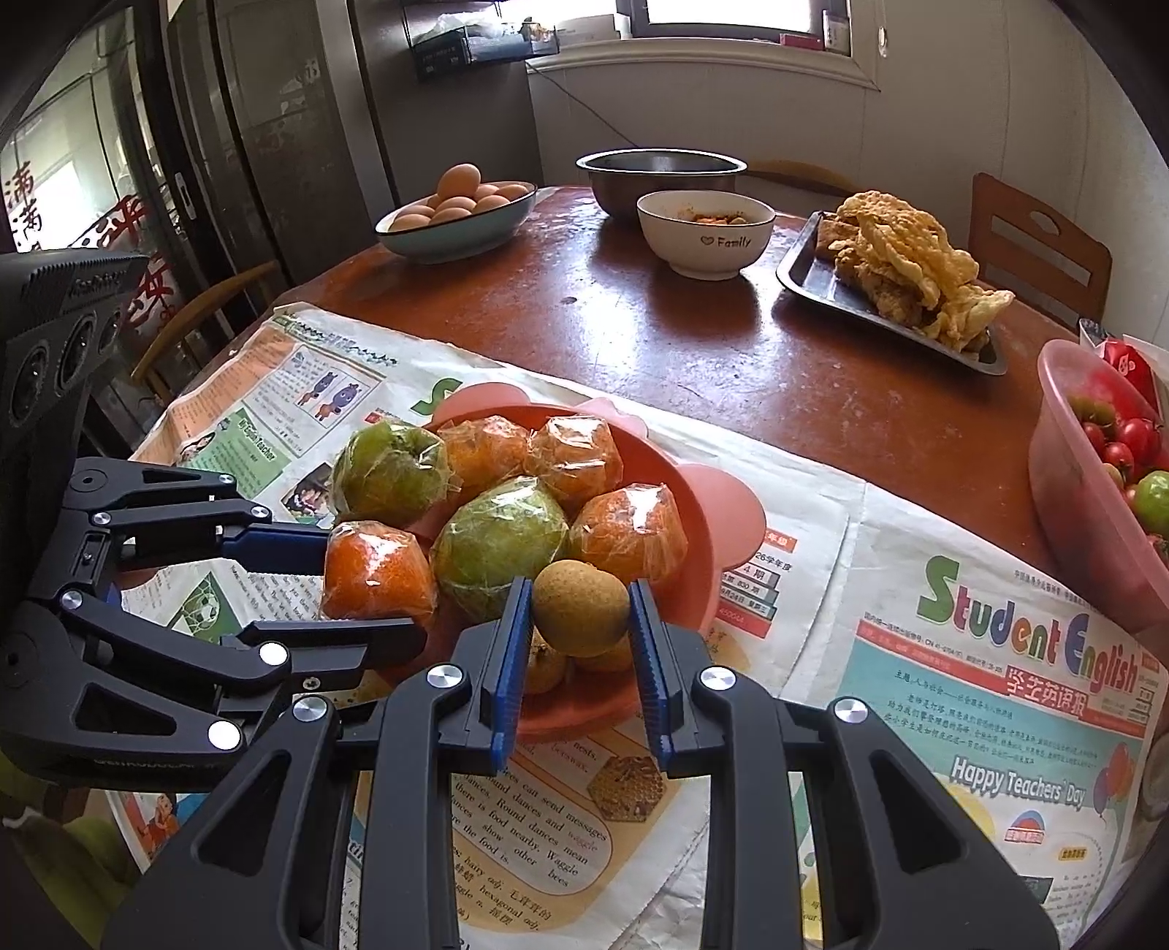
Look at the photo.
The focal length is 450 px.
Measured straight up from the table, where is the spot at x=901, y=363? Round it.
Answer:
Measured up from the table, the spot at x=901, y=363 is at 0 inches.
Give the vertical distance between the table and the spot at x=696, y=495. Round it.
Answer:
The spot at x=696, y=495 is 1 inch above the table.
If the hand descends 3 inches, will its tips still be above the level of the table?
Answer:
no
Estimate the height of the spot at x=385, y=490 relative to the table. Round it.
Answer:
Measured up from the table, the spot at x=385, y=490 is at 2 inches.
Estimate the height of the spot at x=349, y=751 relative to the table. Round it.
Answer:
Measured up from the table, the spot at x=349, y=751 is at 3 inches.
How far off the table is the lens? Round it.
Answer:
The camera is 6 inches above the table.
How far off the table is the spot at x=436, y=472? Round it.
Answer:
Relative to the table, the height of the spot at x=436, y=472 is 2 inches.
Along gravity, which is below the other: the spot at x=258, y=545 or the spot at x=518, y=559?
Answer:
The one that's lower is the spot at x=518, y=559.
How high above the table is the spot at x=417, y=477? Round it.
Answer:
Measured up from the table, the spot at x=417, y=477 is at 2 inches.
